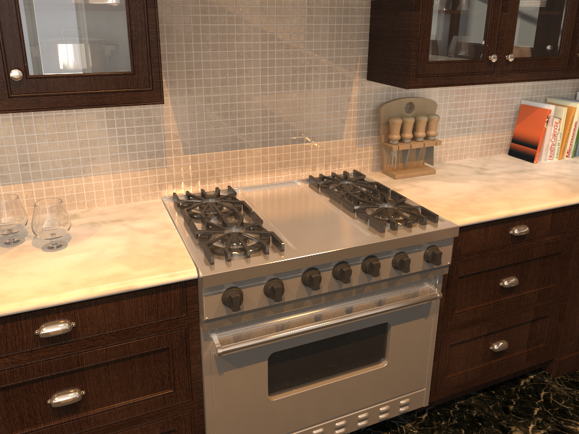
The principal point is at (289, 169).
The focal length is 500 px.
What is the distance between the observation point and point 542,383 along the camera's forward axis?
230cm

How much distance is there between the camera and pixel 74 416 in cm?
145

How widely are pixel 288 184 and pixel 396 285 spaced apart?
2.17 feet

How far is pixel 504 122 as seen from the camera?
102 inches

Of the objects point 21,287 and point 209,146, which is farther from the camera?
point 209,146

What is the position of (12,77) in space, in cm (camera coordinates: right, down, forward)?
(-77, -26, 138)

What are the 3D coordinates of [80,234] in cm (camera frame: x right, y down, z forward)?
(-70, 21, 166)

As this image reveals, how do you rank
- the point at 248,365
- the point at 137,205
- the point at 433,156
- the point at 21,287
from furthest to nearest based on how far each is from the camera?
the point at 433,156 → the point at 137,205 → the point at 248,365 → the point at 21,287

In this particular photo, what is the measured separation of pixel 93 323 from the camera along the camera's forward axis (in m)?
1.38

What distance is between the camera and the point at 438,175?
7.54 ft

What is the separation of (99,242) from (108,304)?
287mm

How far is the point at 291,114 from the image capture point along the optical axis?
2108 mm

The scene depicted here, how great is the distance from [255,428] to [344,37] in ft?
5.02

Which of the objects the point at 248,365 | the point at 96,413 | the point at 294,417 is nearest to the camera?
the point at 96,413

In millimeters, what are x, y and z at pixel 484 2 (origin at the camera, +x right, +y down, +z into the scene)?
(773, -664, 1980)

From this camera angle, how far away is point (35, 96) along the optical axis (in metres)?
1.44

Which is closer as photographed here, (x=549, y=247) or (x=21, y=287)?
(x=21, y=287)

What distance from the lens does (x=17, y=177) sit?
1.76 m

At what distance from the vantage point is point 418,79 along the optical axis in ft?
6.40

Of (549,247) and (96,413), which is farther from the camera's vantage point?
(549,247)

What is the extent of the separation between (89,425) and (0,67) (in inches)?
41.8

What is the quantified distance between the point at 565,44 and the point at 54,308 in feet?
7.36

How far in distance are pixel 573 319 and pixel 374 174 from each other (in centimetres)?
112
